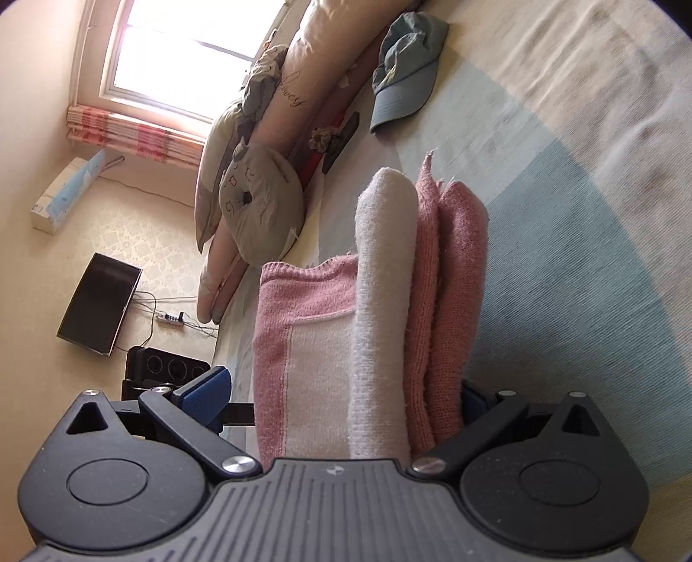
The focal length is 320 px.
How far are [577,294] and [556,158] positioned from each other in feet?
0.347

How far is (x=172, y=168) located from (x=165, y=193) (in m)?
0.243

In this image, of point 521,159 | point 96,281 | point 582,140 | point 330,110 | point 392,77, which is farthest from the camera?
point 96,281

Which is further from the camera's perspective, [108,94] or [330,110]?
[108,94]

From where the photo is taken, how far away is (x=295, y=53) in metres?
0.653

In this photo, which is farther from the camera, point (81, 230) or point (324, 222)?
point (81, 230)

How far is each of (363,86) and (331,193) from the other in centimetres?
32.1

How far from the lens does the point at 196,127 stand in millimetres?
2389

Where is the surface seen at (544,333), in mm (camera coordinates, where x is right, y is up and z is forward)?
(128, -22, 166)

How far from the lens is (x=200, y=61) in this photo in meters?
1.962

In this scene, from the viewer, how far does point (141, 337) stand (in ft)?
6.422

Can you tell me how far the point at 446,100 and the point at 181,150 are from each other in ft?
9.089

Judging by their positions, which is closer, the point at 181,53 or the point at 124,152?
the point at 181,53

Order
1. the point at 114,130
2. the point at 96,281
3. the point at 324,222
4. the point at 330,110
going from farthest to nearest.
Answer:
the point at 114,130
the point at 96,281
the point at 330,110
the point at 324,222

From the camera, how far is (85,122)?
1991mm

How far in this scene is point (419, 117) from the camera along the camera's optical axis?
0.391m

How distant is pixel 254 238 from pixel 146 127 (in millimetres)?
2334

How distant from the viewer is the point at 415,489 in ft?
0.166

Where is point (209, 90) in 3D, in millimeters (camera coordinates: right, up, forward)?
(-1078, 1777, 2203)

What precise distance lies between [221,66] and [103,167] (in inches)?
58.74

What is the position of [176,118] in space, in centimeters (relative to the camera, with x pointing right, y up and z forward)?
(-141.2, 159.4, 229.4)

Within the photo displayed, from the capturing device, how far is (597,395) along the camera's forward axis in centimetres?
12.1

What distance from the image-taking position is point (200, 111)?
236.1 cm
